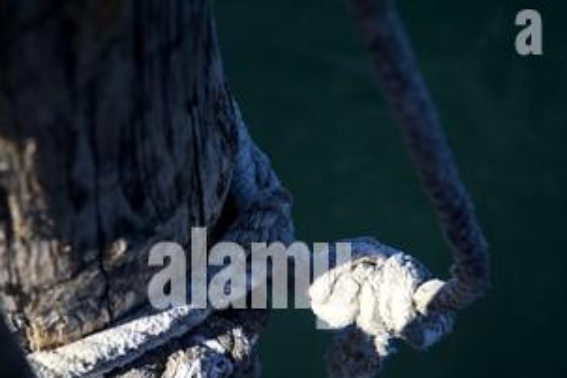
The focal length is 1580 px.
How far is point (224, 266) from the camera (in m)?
1.101
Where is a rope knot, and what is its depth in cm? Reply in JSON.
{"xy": [376, 309], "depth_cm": 110.6}
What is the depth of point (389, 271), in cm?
110.2
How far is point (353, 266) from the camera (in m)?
1.127
